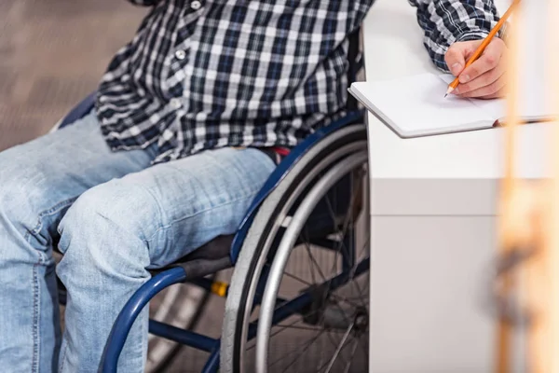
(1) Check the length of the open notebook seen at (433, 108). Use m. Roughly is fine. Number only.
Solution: 0.3
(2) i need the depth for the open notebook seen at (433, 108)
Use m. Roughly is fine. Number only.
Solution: 1.8
